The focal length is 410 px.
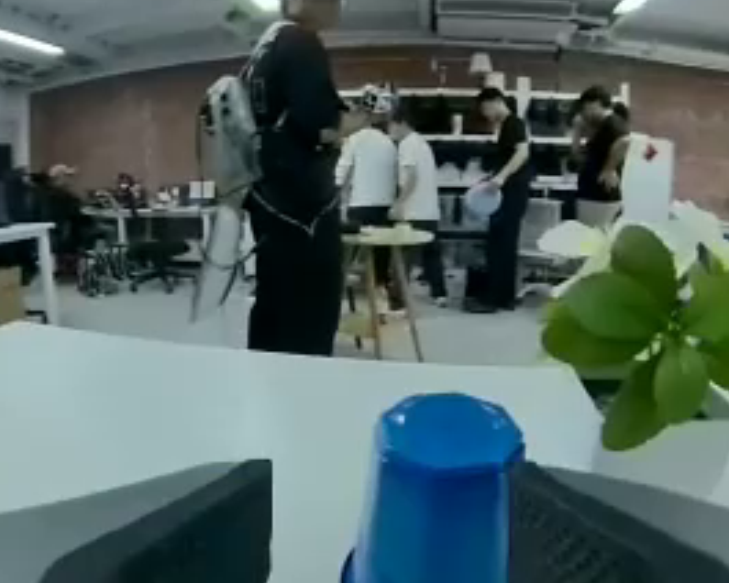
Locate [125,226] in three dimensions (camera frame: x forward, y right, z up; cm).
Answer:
(432.3, -270.0, 69.9)

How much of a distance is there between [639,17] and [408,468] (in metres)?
4.953

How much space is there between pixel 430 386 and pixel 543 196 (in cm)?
366.4

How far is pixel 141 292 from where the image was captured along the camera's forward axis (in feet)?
11.901

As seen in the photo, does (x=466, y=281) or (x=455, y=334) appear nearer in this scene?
(x=455, y=334)

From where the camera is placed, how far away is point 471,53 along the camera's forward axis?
12.258 feet

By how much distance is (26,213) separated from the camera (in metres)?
2.311

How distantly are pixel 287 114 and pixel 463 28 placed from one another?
335.4 cm

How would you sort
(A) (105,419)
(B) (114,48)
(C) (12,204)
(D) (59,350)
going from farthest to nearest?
(B) (114,48), (C) (12,204), (D) (59,350), (A) (105,419)

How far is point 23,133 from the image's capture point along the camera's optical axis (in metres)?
4.650

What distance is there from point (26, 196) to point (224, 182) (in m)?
2.116

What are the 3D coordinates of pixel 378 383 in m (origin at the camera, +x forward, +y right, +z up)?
(0.328, 0.011, -0.073)

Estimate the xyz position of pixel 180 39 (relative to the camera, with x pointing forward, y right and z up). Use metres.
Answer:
(4.129, -2.161, 2.871)

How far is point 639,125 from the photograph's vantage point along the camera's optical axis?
3507 millimetres

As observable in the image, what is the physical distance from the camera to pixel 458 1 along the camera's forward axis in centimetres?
316.8

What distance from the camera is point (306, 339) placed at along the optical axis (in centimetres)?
134.1

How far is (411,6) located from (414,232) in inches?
123.28

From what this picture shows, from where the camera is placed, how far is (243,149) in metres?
1.184

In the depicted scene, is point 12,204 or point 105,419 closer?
point 105,419

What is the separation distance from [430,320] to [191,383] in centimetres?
264.3

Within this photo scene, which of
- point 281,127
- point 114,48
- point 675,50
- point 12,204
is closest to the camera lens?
point 281,127

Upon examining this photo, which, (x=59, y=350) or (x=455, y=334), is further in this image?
(x=455, y=334)

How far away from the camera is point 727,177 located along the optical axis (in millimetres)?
3386
